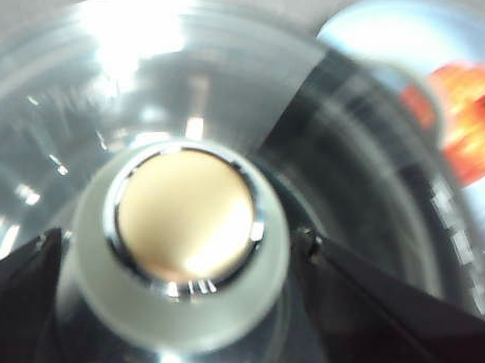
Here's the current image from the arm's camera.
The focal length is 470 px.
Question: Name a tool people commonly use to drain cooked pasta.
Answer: A colander

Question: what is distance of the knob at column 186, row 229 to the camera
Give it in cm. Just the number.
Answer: 13.2

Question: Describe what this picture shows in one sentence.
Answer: A blurry close-up looks down on a shiny glass lid with a round pale knob between dark gripper fingers, with something light blue and something orange-red in the top right corner.

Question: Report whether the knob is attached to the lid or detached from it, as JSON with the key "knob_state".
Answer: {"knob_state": "attached"}

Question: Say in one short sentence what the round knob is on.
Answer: The knob is on a glass lid.

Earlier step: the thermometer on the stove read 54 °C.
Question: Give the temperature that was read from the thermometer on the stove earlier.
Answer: 54 °C

